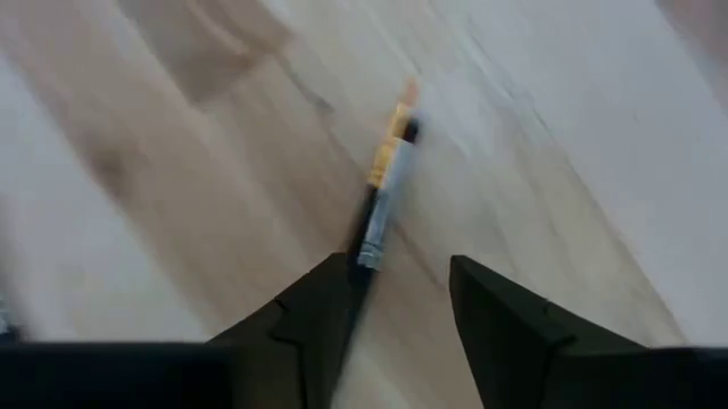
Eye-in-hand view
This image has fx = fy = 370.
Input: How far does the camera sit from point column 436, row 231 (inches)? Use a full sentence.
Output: Judging by eye, point column 436, row 231 is 4.6 inches from the camera.
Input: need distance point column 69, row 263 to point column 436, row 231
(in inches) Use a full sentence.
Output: Point column 69, row 263 and point column 436, row 231 sit about 5.1 inches from each other.
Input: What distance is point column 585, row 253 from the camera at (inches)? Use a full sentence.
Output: Point column 585, row 253 has a depth from the camera of 4.5 inches.
